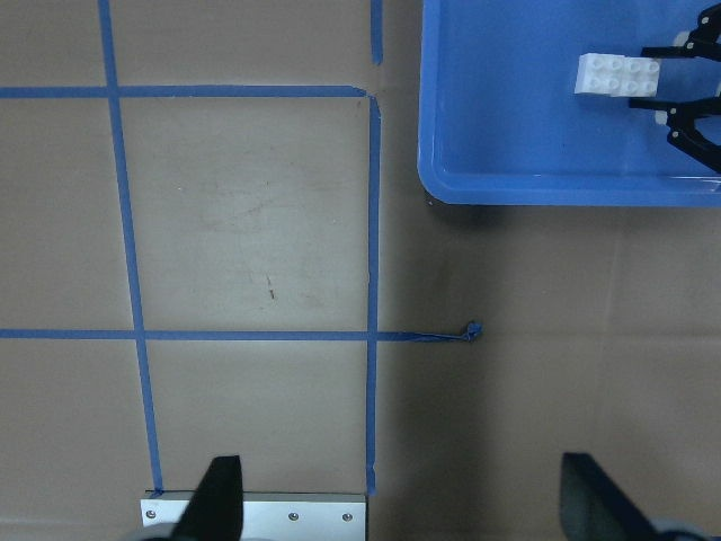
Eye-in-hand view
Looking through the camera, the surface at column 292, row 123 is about forty-eight centimetres away.
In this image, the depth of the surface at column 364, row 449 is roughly fifty-seven centimetres.
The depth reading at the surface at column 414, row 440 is fifty-seven centimetres.
